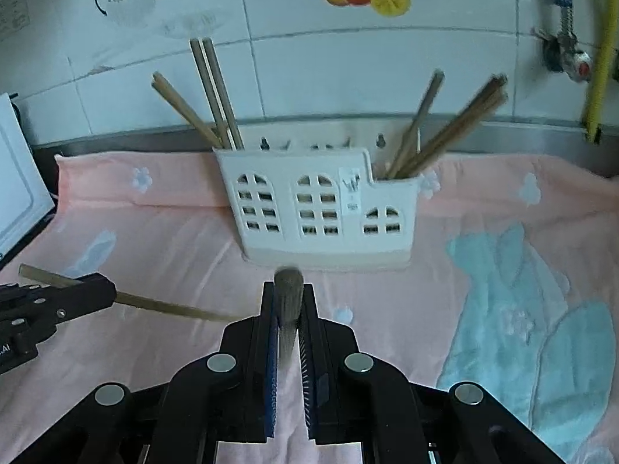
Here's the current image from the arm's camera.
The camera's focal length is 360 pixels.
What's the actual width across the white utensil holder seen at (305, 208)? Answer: 186 millimeters
